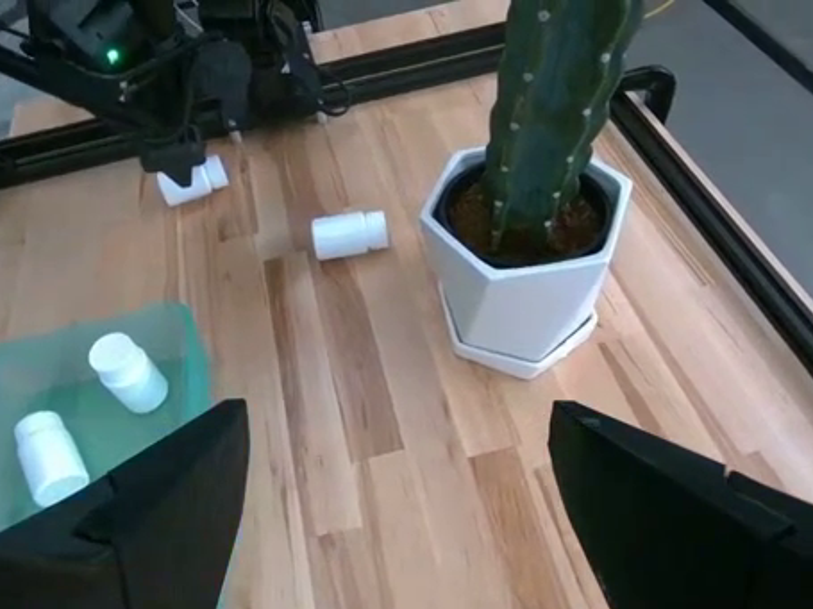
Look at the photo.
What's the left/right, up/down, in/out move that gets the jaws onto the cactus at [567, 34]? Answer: Looks like 3.6 in to the right, 3.5 in up and 8.4 in forward.
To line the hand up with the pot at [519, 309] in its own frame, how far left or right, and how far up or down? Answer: The in-plane displacement from the gripper axis to the pot at [519, 309] amounts to 4.0 in to the right and 3.0 in down.
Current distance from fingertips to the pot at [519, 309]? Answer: 12.0 in from the fingertips.
